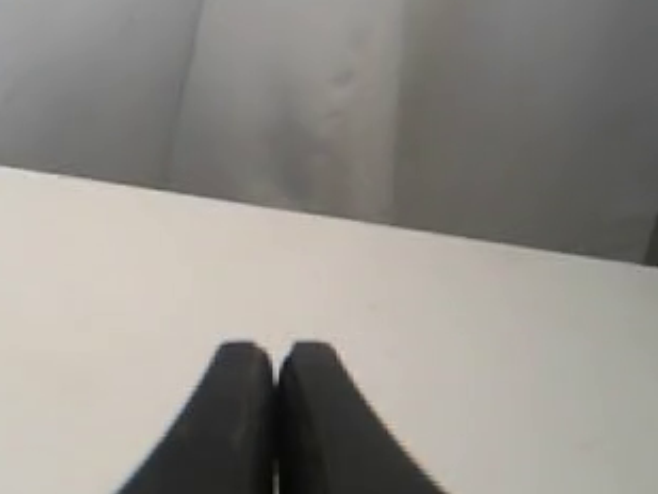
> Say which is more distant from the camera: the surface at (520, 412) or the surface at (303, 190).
My answer is the surface at (303, 190).
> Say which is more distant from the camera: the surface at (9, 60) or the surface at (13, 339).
My answer is the surface at (9, 60).
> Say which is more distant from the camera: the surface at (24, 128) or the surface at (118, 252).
My answer is the surface at (24, 128).
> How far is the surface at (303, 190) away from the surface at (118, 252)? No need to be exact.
Around 27 cm.
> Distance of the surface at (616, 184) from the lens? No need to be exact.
I'd say 92 cm.
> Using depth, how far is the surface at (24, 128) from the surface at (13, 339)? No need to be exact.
roughly 35 cm
